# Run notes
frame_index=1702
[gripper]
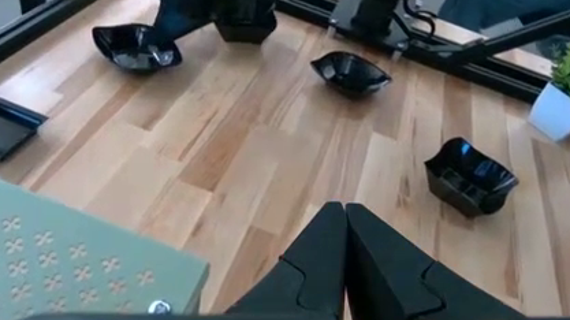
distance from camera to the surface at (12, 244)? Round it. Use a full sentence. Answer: From the viewpoint of this photo, the surface at (12, 244) is 19cm away.
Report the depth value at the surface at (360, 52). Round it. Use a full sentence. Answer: From where the picture was taken, the surface at (360, 52) is about 66cm away.
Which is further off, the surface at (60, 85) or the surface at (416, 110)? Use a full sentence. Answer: Of the surface at (60, 85) and the surface at (416, 110), the one with the larger depth is the surface at (416, 110).
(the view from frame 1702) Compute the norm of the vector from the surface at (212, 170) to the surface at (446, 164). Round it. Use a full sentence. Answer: distance from the surface at (212, 170) to the surface at (446, 164) is roughly 25cm
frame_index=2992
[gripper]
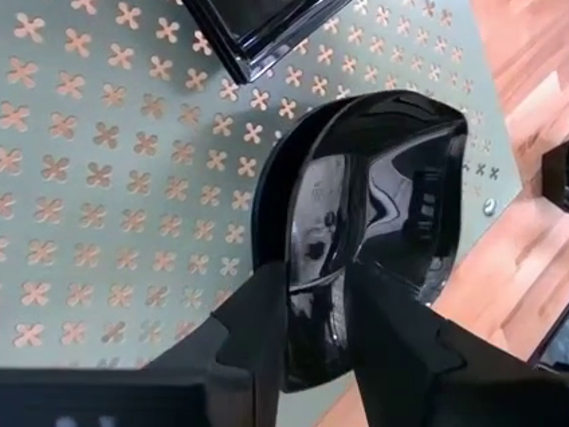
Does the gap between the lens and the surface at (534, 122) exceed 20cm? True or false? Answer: True
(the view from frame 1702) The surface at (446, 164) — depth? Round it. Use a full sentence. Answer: The depth of the surface at (446, 164) is 48cm.
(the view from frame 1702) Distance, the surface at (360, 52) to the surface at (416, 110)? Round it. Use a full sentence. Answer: Between the surface at (360, 52) and the surface at (416, 110), the distance is 13cm.
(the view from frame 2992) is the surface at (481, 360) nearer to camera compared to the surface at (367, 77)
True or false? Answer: True
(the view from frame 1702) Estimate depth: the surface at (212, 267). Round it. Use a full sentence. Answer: In camera coordinates, the surface at (212, 267) has a depth of 38cm.
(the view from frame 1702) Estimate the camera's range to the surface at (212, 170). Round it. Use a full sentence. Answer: The range from the camera to the surface at (212, 170) is 45cm.
